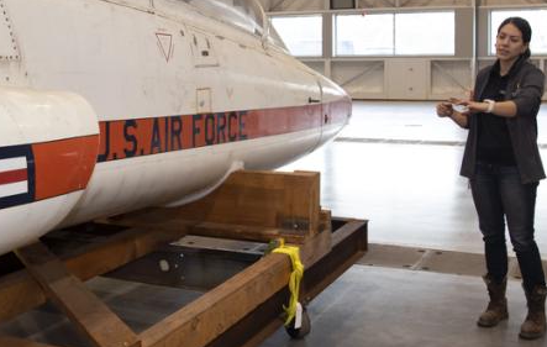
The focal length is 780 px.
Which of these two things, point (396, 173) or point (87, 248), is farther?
point (396, 173)

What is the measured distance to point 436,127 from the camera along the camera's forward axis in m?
15.2

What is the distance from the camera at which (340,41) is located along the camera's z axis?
23.0 meters

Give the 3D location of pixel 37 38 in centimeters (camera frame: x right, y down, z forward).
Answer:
(-93, -53, 296)

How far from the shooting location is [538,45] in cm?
2159

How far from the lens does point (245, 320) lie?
3465 mm

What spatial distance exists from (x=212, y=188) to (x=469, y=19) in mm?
18162

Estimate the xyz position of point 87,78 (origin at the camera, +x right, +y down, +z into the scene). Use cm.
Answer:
(-78, -40, 318)

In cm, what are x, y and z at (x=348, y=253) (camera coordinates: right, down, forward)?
(44, 48, 479)

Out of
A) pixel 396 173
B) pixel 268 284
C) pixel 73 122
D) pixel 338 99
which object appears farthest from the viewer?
pixel 396 173

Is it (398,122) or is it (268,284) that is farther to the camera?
(398,122)

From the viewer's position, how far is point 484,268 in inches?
223

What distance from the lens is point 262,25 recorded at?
17.5 ft

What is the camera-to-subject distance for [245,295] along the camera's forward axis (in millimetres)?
3346

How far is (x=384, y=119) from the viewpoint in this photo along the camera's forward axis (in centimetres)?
1715

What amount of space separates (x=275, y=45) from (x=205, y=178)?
1661 mm

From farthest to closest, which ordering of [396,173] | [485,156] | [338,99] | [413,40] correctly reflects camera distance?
[413,40]
[396,173]
[338,99]
[485,156]

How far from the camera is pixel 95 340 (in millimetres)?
2588

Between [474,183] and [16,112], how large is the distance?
2.73m

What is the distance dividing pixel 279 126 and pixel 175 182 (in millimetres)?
1248

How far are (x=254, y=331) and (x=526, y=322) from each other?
1615 millimetres

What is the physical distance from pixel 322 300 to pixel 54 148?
109 inches

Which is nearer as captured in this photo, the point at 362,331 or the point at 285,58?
the point at 362,331
